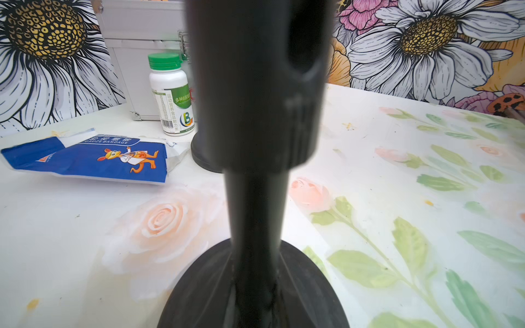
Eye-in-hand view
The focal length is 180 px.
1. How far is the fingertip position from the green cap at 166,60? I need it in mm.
My estimate: 265 millimeters.
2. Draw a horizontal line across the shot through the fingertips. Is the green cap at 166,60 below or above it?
In the shot, the green cap at 166,60 is above the fingertips.
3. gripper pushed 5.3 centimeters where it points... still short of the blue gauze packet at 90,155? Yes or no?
Yes
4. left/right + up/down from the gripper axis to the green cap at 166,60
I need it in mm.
Go 123 millimeters left and 86 millimeters up.
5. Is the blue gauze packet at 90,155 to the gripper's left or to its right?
left
